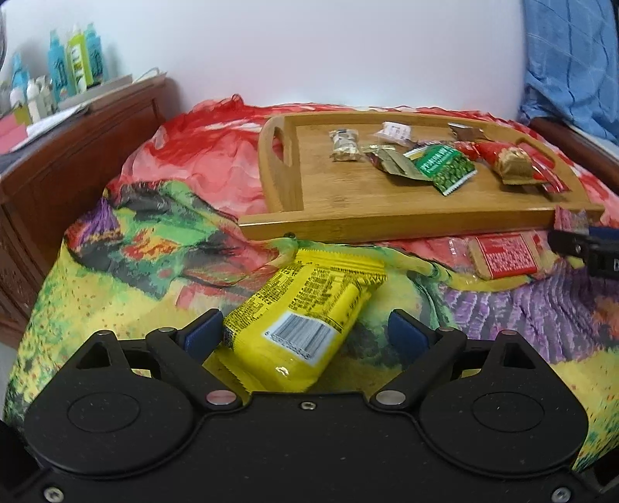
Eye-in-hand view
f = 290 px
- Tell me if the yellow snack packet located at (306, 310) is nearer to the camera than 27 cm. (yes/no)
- Yes
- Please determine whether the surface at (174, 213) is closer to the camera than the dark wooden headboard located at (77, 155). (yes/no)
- Yes
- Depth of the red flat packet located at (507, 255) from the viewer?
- Approximately 17.2 cm
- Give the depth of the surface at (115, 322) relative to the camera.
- Approximately 15.9 cm
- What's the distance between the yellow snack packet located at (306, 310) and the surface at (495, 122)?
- Approximately 70.8 cm
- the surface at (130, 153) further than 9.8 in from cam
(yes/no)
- Yes
